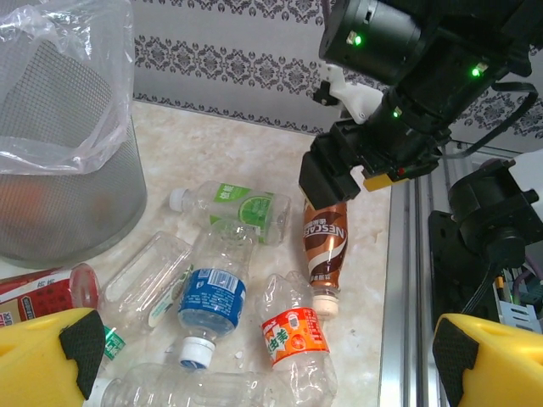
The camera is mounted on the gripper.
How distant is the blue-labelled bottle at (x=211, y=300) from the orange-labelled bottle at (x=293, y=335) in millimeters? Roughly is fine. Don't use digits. Eighty-four millimetres.
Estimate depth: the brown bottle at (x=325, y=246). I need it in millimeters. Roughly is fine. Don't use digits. Three hundred eighty-nine millimetres.
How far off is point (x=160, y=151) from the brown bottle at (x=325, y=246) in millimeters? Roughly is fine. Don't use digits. Three hundred fifty millimetres.
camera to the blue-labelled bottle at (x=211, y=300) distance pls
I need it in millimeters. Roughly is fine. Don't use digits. Three hundred twenty-three millimetres.
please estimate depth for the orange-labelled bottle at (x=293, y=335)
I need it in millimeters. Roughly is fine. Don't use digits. Three hundred eight millimetres.
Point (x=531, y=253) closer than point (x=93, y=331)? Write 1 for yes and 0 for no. 0
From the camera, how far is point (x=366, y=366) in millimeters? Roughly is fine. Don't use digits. Three hundred forty-four millimetres.
